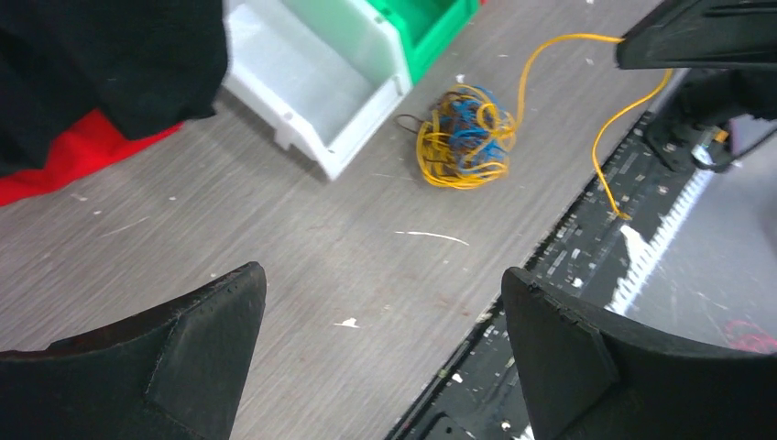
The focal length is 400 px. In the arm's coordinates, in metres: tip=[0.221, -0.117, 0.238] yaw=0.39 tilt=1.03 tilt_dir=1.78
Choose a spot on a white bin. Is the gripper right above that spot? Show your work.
White bin: pixel (319, 75)
Where the gripper would land: (315, 273)
Gap right in the image ≈ -0.001 m
Gap up in the image ≈ 0.187 m
Image right, in the arm's axes = (cos(yaw), sin(yaw)) = (cos(0.39), sin(0.39)) = (0.925, 0.380)
Image up, in the arm's axes = (-sin(yaw), cos(yaw)) = (-0.380, 0.925)
Move = gap right × image right + gap up × image up = -0.001 × (0.925, 0.380) + 0.187 × (-0.380, 0.925) = (-0.072, 0.173) m
Goal = tip + move = (0.221, -0.117) + (-0.072, 0.173) = (0.149, 0.056) m
Length of the move = √((-0.072)² + 0.173²) = 0.187 m
Lined up (within 0.02 m)? 0.187 ≥ 0.02, so no
